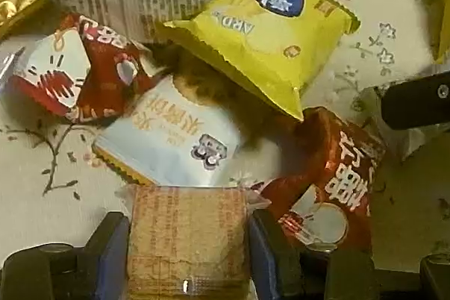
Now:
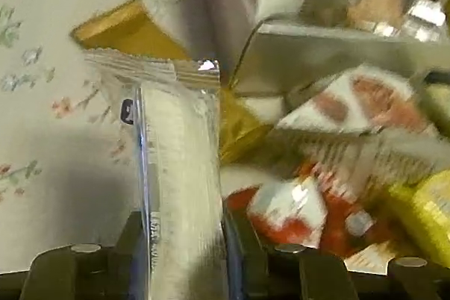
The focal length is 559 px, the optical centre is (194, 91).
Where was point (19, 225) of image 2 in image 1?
out of view
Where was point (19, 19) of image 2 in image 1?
out of view
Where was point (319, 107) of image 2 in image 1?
out of view
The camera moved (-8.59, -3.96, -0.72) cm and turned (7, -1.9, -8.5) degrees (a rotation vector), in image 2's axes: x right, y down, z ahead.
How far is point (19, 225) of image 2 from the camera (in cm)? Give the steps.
Match in image 1: out of view, so can't triangulate
Estimated depth ~ 21.5 cm
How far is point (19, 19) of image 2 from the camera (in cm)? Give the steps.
Match in image 1: out of view, so can't triangulate
Estimated depth ~ 28.2 cm
